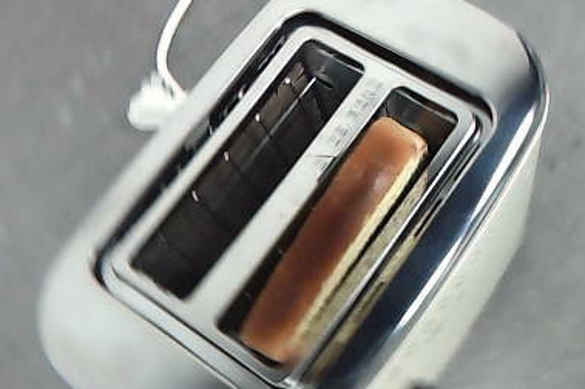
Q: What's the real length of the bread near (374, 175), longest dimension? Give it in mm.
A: Approximately 109 millimetres.
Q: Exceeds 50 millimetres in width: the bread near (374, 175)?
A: No
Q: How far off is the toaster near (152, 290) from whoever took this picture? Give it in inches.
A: 11.9 inches from the camera.
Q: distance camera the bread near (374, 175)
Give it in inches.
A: The depth is 10.8 inches.
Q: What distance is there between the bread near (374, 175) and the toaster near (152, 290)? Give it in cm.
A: About 11.1 centimetres.
